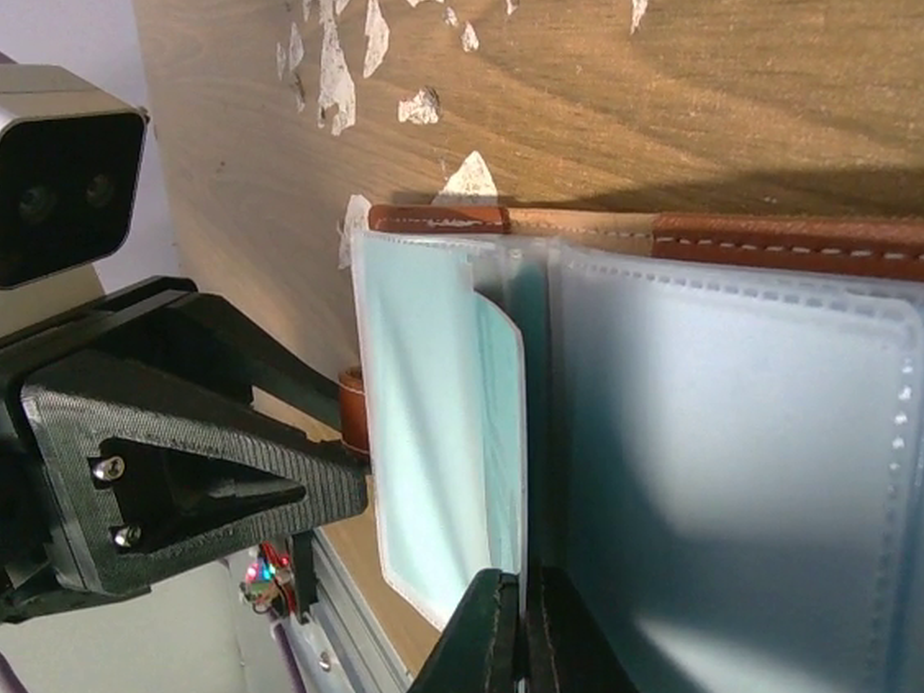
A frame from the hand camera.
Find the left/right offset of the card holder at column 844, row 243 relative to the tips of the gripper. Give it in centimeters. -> Right 3.2 cm.
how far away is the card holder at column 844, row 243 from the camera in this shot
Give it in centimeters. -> 6.4 cm.
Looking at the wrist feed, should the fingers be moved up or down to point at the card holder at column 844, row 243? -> Up.
